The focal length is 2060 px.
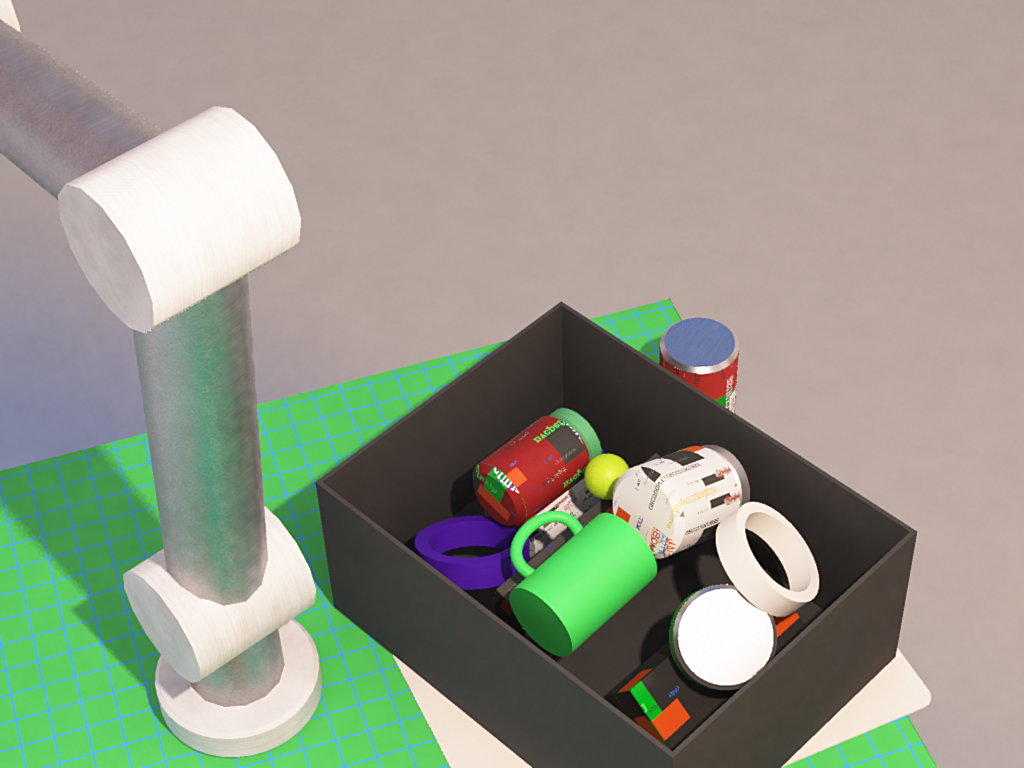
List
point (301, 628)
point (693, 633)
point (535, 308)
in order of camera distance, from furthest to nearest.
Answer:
point (535, 308) → point (301, 628) → point (693, 633)

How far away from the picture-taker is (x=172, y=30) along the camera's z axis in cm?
377.2

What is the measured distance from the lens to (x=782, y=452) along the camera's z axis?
1745 mm

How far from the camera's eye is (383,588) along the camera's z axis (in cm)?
175.0

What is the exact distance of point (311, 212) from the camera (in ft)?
11.180

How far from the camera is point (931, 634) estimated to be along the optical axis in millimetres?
2769

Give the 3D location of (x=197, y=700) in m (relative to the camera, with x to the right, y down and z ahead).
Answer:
(-0.267, 0.269, 1.747)

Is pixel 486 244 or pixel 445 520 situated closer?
pixel 445 520

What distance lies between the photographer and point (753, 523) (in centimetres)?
171.7

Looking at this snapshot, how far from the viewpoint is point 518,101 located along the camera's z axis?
11.799 ft

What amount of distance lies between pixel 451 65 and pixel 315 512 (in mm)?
1872

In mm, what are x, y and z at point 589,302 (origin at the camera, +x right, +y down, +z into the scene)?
(122, -128, 3238)

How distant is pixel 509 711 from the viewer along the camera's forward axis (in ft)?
5.576

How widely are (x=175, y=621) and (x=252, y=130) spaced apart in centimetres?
47.1

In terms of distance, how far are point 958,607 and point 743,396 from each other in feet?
1.578

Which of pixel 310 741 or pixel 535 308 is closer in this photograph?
pixel 310 741

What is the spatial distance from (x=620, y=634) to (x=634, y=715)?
5.57 inches
